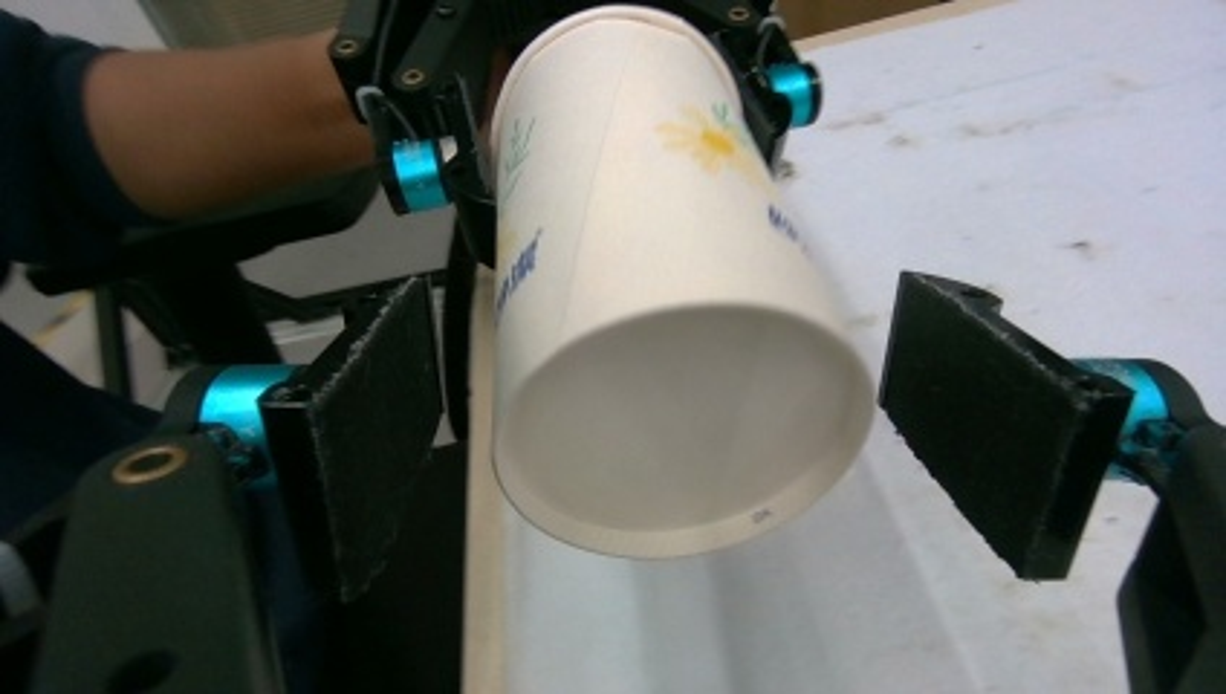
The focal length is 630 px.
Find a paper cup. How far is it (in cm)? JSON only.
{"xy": [683, 391], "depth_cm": 7.6}
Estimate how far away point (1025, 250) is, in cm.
27.3
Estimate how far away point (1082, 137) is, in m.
0.331
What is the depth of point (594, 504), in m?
0.087
